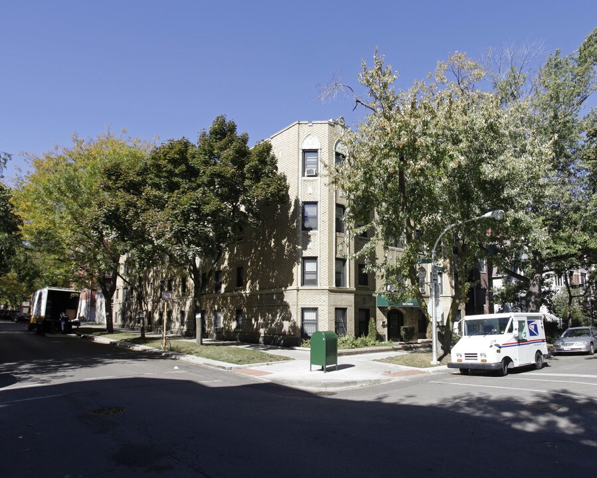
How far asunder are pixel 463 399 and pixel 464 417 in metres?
2.06

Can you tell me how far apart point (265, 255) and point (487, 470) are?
21840 millimetres

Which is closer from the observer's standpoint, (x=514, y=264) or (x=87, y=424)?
(x=87, y=424)

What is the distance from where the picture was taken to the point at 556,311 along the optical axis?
1705 inches

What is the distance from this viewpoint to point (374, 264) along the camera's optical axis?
1992cm

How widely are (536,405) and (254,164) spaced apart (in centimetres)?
1664

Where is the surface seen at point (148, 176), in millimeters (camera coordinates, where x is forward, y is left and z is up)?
(22766, 7867, 3255)

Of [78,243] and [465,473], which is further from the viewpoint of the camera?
[78,243]

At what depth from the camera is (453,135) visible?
17.6 metres

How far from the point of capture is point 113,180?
23641mm

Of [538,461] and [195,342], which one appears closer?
[538,461]

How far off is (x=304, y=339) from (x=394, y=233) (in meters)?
8.14

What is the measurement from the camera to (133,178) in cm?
2277

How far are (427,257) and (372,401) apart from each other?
11.6 metres

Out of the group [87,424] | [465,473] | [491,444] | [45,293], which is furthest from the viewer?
[45,293]

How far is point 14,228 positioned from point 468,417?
23.6 metres

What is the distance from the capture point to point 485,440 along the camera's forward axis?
21.8 feet

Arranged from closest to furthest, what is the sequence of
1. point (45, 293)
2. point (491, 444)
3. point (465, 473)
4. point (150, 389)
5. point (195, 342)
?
point (465, 473) < point (491, 444) < point (150, 389) < point (195, 342) < point (45, 293)

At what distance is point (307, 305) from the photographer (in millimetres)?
23938

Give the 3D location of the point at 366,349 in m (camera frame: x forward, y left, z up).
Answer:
(22.47, -3.50, -5.72)

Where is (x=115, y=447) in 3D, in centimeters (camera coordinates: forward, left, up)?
(643, 270, -308)

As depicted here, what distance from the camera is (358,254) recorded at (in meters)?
19.4

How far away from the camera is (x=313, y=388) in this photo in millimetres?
12930
